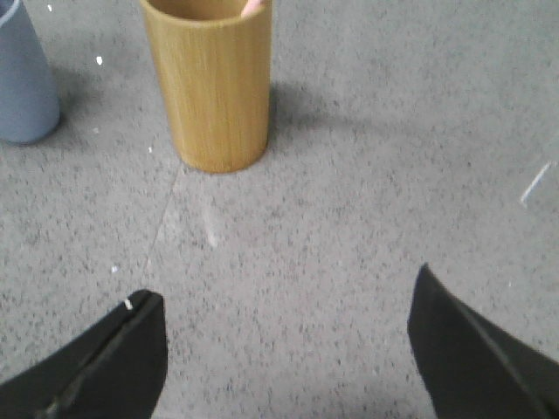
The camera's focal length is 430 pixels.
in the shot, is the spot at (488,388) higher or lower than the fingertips Lower.
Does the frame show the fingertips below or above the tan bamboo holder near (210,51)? Below.
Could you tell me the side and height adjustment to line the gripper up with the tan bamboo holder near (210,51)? Left 4.3 centimeters, up 6.3 centimeters.
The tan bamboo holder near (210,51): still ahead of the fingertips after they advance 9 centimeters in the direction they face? Yes.
